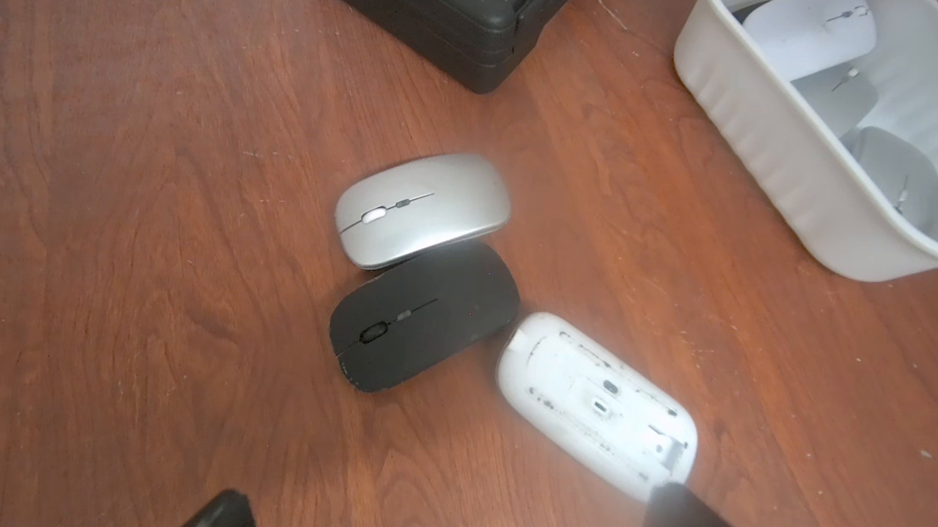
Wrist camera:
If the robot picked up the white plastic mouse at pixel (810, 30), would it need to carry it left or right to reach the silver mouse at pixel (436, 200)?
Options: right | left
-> left
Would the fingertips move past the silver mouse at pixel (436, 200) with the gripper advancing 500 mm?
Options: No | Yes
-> Yes
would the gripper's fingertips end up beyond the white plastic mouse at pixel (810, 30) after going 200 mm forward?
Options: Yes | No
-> No
